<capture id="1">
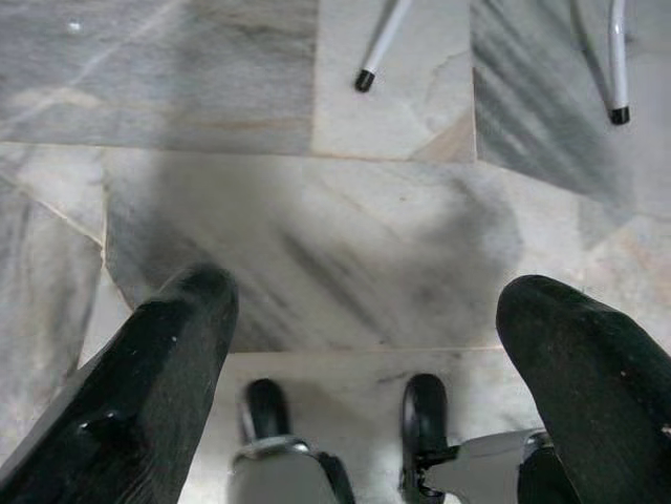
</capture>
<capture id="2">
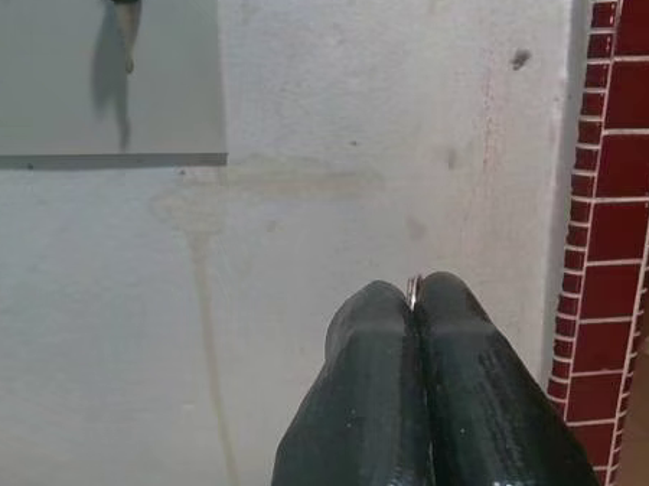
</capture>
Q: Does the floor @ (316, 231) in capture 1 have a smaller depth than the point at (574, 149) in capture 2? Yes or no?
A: no
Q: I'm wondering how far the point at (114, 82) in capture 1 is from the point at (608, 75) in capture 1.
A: 0.900 meters
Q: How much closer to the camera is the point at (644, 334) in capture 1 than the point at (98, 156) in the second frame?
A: 0.396 meters
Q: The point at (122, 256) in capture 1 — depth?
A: 0.641 meters
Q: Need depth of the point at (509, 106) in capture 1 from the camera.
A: 0.780 meters
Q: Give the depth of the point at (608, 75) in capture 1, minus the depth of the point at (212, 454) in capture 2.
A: 0.281 meters
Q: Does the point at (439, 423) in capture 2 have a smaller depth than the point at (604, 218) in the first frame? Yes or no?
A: yes
